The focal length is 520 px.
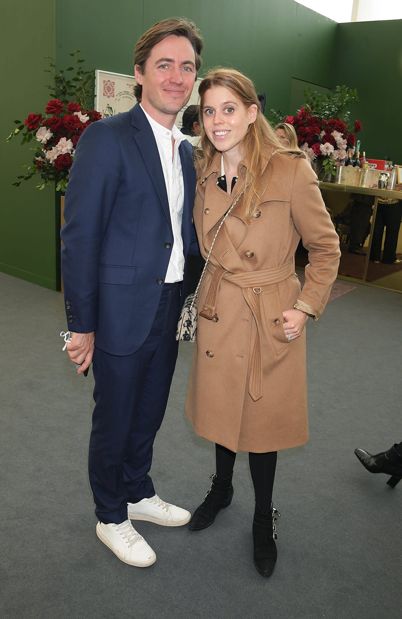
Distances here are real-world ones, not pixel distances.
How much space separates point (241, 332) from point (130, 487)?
2.62ft

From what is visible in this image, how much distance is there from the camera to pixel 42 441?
2.51 m

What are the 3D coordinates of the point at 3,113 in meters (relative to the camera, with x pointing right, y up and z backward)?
(-1.90, 1.88, -5.02)

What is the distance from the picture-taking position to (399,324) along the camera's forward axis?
4.63m

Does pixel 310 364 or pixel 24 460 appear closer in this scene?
pixel 24 460

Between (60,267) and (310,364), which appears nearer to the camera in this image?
(310,364)

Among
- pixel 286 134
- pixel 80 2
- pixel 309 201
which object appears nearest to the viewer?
pixel 309 201

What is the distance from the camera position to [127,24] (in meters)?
4.73

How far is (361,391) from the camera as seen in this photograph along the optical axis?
3277mm

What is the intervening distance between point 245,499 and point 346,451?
681 mm

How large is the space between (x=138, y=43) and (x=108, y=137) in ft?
1.27

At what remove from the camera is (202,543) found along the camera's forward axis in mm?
1940

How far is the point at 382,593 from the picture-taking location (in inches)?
69.2

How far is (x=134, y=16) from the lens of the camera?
15.7 feet

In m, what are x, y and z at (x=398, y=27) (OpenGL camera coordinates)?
(3.03, 4.32, -8.02)

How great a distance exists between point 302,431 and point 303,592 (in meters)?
0.53

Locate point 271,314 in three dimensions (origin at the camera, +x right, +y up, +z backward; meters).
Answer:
(0.22, -0.01, -1.65)

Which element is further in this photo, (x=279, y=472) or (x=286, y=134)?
(x=286, y=134)

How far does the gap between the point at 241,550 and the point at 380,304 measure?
12.4ft

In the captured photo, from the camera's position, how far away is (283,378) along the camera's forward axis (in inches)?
67.8

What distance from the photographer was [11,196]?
5176 mm

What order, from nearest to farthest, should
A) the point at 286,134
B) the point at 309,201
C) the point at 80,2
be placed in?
the point at 309,201
the point at 286,134
the point at 80,2

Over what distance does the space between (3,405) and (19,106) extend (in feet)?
10.4
